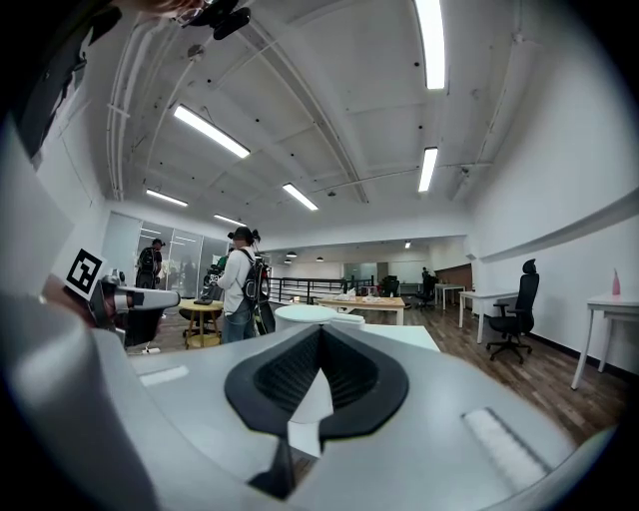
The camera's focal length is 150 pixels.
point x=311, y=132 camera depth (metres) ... 2.2
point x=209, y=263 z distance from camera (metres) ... 5.0
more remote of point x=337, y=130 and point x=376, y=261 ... point x=376, y=261
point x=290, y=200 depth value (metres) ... 4.5
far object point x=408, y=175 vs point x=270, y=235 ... point x=270, y=235
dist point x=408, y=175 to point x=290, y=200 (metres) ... 3.4
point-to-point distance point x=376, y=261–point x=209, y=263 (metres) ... 6.5
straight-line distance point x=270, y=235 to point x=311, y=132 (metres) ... 4.4
